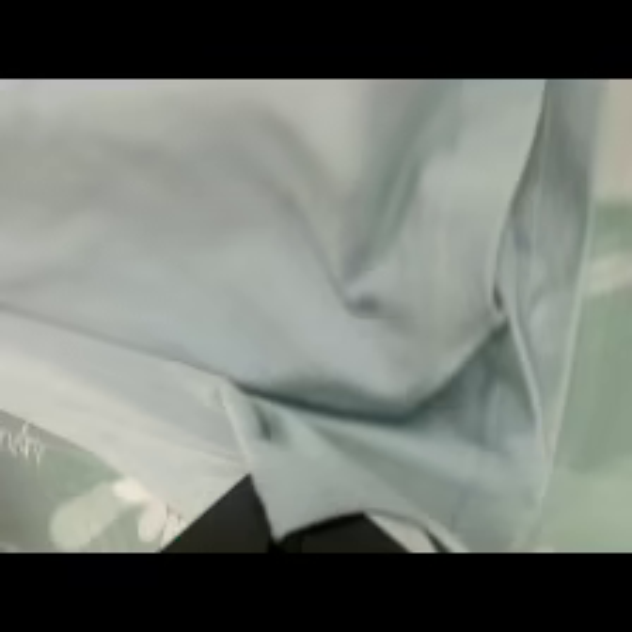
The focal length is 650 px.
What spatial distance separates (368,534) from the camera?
0.139 meters

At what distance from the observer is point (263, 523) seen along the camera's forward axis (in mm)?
151

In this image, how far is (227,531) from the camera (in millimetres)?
140
